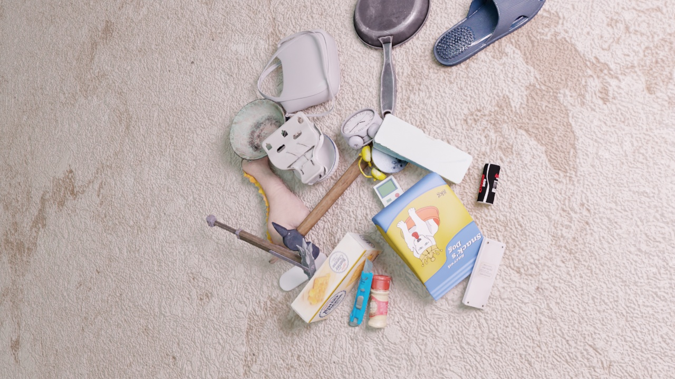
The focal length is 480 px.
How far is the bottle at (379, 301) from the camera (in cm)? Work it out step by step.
Opposite edges: (381, 275), (376, 328)
Real size ≈ 11.3 cm
Apparent size = √((381 - 376)² + (328 - 275)²) = 53 px
Distance = focal length × real size / apparent size = 480 × 11.3 / 53 = 102.3 cm
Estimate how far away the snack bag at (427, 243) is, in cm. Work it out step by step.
Opposite edges: (402, 194), (467, 276)
Real size ≈ 20.8 cm
Apparent size = √((467 - 402)² + (276 - 194)²) = 105 px
Distance = focal length × real size / apparent size = 480 × 20.8 / 105 = 95.1 cm
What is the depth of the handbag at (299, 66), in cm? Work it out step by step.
Opposite edges: (298, 32), (298, 111)
Real size ≈ 19.0 cm
Apparent size = 111 - 32 = 79 px
Distance = focal length × real size / apparent size = 480 × 19.0 / 79 = 115.4 cm
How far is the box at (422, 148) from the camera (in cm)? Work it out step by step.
Opposite edges: (379, 128), (466, 172)
Real size ≈ 19.9 cm
Apparent size = √((466 - 379)² + (172 - 128)²) = 97 px
Distance = focal length × real size / apparent size = 480 × 19.9 / 97 = 98.5 cm
